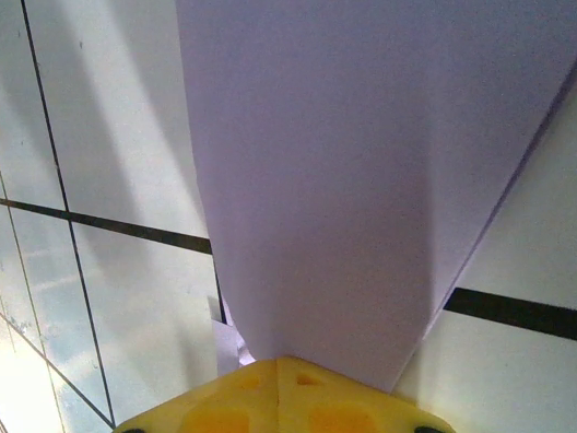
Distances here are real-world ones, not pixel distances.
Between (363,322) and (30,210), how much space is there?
196mm

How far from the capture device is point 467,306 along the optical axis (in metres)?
0.06

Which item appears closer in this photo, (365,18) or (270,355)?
(365,18)

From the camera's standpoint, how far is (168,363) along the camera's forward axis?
13.5 centimetres

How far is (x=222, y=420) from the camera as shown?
2.73 inches

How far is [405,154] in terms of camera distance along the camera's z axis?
6.1cm

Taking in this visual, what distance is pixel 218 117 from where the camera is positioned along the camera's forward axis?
0.289ft

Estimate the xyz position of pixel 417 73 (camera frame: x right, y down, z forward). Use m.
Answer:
(0.017, -0.019, 0.057)

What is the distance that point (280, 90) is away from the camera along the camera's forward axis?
0.244 feet

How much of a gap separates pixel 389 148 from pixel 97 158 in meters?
0.11

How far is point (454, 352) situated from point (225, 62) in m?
0.06

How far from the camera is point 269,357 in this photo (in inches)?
3.72

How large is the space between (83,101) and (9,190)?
0.13 metres

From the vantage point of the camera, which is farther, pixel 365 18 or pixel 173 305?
pixel 173 305

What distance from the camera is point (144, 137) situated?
0.371ft

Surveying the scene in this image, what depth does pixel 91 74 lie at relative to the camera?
127 millimetres

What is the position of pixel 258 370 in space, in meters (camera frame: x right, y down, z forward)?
(-0.006, 0.030, 0.083)

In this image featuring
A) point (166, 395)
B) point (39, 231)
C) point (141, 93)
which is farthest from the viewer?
point (39, 231)

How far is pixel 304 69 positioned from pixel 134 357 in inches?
5.01

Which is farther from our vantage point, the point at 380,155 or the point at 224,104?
the point at 224,104

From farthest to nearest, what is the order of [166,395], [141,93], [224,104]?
[166,395]
[141,93]
[224,104]

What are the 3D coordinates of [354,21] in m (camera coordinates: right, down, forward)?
(0.009, -0.028, 0.062)

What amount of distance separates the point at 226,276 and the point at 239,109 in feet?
0.12
